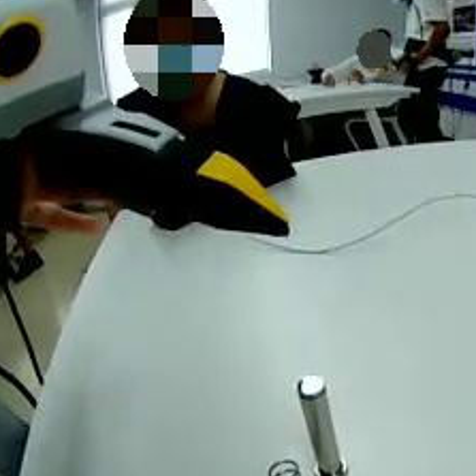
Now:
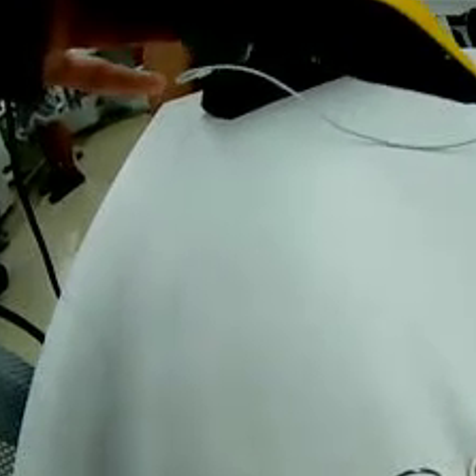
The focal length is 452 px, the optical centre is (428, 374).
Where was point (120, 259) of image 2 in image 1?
[91, 347]
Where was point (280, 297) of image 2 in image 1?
[205, 371]
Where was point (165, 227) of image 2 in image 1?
[124, 323]
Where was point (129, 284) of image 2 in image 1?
[99, 366]
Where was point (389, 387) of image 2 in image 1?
[272, 423]
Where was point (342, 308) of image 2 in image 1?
[246, 376]
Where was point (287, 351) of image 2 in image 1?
[208, 406]
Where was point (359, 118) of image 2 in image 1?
hidden
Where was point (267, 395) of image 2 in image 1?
[195, 434]
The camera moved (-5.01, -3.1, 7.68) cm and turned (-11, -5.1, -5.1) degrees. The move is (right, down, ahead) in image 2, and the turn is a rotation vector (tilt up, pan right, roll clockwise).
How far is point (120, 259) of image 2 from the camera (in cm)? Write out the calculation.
Same point in image 1: (91, 347)
Lens distortion: too large to triangulate
Depth ≈ 23.0 cm
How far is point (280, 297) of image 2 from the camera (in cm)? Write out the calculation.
Same point in image 1: (205, 371)
Lens distortion: too large to triangulate
Depth ≈ 20.0 cm
